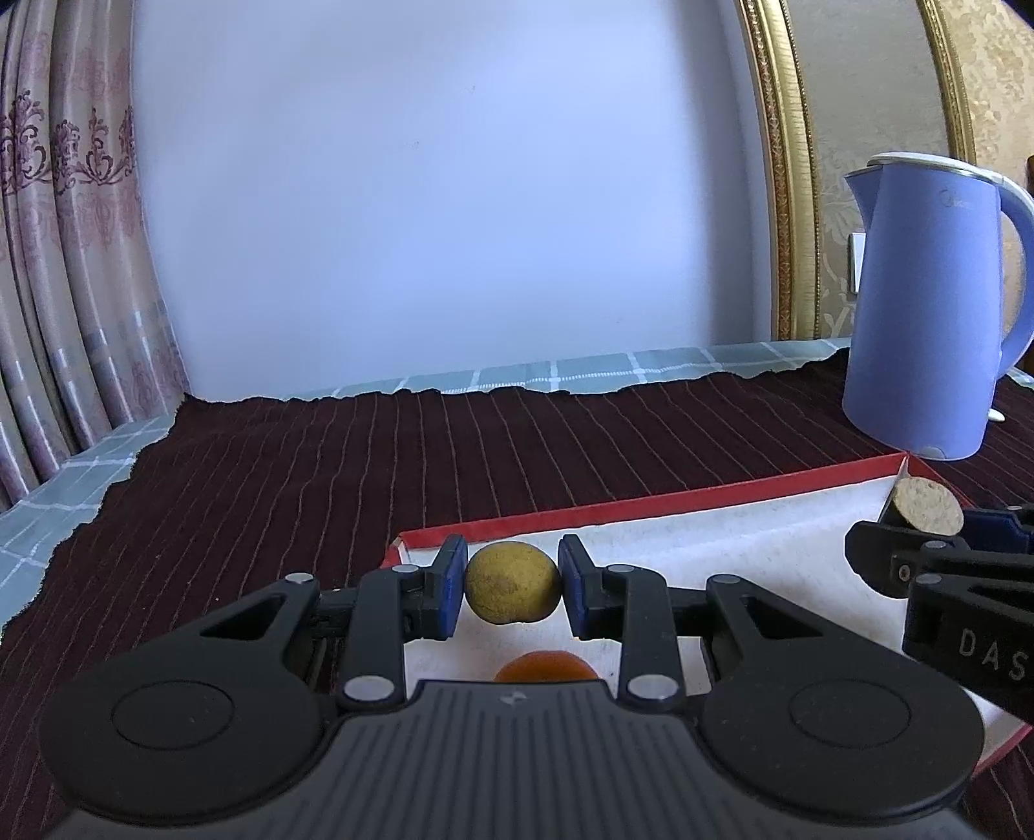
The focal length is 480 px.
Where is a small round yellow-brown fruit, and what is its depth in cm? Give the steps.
Pixel: (511, 581)
Opposite edges: (509, 540), (515, 622)
Size in the image = √((515 − 509)² + (622 − 540)²) = 82 px
Real size ≈ 2.4 cm
Depth = focal length × real size / size in the image = 480 × 2.4 / 82 = 14.0 cm
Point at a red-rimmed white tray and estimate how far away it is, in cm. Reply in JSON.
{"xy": [777, 532], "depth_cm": 23.9}
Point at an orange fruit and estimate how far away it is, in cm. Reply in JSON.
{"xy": [543, 666], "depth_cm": 15.9}
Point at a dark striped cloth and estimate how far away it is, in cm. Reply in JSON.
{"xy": [253, 491], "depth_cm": 36.7}
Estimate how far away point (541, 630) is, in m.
0.213
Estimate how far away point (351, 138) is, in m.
0.685
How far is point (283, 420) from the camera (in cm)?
49.9
